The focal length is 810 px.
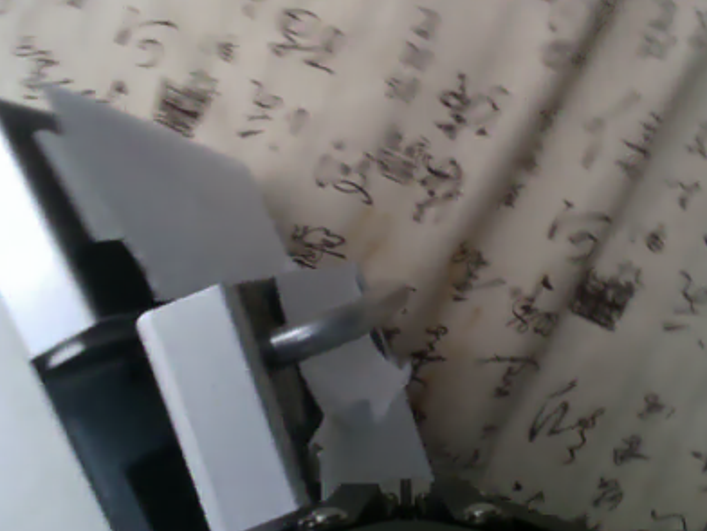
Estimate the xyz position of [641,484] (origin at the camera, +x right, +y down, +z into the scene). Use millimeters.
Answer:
(172, 131, 477)

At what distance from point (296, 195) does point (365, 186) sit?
0.140 ft

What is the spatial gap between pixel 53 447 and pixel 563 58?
353 millimetres

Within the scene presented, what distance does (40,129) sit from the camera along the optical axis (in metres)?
0.265

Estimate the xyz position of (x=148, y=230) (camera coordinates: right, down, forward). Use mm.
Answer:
(-70, -12, 288)

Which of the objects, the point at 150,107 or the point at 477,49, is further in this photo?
the point at 150,107

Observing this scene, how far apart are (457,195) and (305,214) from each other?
0.094m

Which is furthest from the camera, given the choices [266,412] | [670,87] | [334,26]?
[334,26]

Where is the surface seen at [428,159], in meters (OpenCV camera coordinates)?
(0.045, -0.064, 0.491)

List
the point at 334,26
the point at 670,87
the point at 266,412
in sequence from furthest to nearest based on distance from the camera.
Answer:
the point at 334,26 > the point at 670,87 > the point at 266,412

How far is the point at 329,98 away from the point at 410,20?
67 mm

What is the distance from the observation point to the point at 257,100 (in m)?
0.506

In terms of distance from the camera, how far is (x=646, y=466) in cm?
47.6

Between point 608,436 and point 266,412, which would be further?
point 608,436

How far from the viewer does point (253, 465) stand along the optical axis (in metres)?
0.242

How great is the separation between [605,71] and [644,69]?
23mm

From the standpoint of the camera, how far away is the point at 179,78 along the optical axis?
20.22 inches

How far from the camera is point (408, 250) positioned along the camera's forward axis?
49.2cm

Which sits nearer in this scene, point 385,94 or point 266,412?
point 266,412

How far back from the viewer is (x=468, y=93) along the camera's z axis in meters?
0.485

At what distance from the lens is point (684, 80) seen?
46.3cm

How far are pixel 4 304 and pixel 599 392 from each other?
344 mm

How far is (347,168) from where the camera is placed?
0.499 metres
